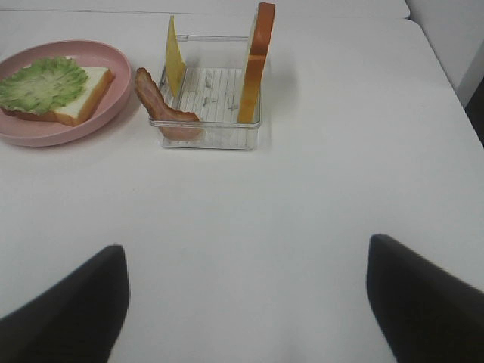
1. Trimming a strip off just one side edge, which side, left or right, would you crop to cut out the thick bread slice at (261,32) but keep the bacon strip at (150,96)?
Right.
2. If this photo were flipped upside down, would the thick bread slice at (261,32) appear above the bacon strip at (150,96)?
No.
3. If y coordinates were measured upward from the bottom edge of the photo, which of the thick bread slice at (261,32) or the bacon strip at (150,96) would have the smaller y?
The bacon strip.
4. If the image were rotated 180 degrees, which side would the bacon strip at (150,96) be on, left or right?
Right.
